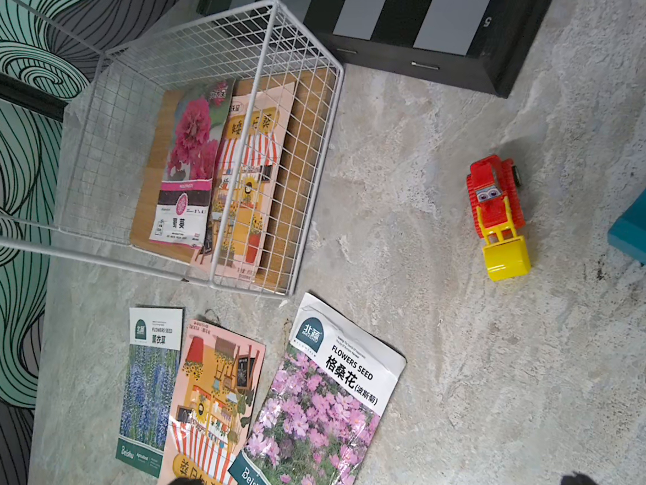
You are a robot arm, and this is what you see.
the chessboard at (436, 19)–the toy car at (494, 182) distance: 5 in
